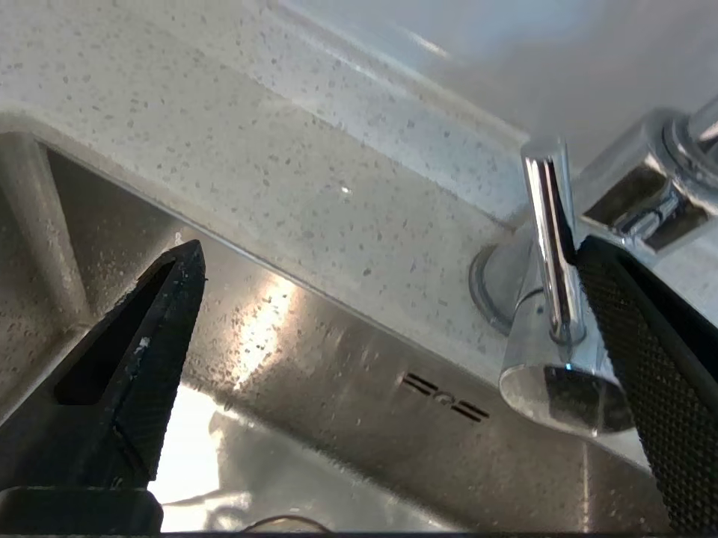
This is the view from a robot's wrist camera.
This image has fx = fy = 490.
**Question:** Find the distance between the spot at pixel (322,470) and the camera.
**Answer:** In this image, the depth of the spot at pixel (322,470) is roughly 15.9 inches.

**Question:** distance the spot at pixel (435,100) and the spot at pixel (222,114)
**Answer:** The distance from the spot at pixel (435,100) to the spot at pixel (222,114) is 4.3 inches.

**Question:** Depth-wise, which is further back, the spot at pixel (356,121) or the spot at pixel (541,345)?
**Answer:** Of the spot at pixel (356,121) and the spot at pixel (541,345), the one farther from the camera is the spot at pixel (356,121).

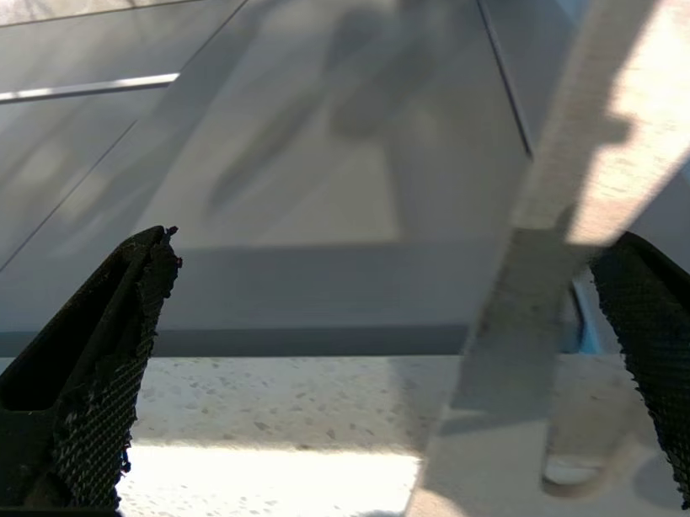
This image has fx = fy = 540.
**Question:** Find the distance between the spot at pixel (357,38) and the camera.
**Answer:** In this image, the depth of the spot at pixel (357,38) is roughly 21.5 inches.

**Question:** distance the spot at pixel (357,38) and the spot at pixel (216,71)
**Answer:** The distance from the spot at pixel (357,38) to the spot at pixel (216,71) is 5.7 inches.

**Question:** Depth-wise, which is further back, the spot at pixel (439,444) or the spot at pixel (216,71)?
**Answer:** Of the spot at pixel (439,444) and the spot at pixel (216,71), the one farther from the camera is the spot at pixel (216,71).

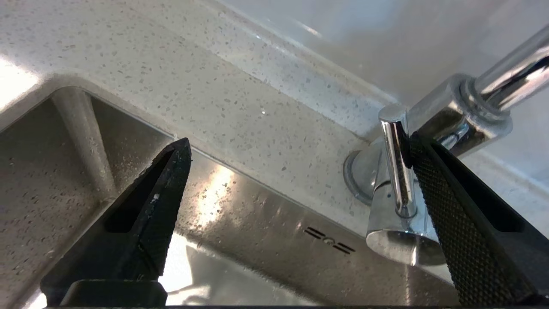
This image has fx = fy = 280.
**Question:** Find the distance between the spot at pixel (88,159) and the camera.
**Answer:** In this image, the depth of the spot at pixel (88,159) is roughly 10.9 inches.

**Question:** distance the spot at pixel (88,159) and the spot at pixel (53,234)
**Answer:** The distance from the spot at pixel (88,159) to the spot at pixel (53,234) is 3.8 inches.

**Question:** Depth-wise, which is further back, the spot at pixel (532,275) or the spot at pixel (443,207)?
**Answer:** Of the spot at pixel (532,275) and the spot at pixel (443,207), the one farther from the camera is the spot at pixel (443,207).

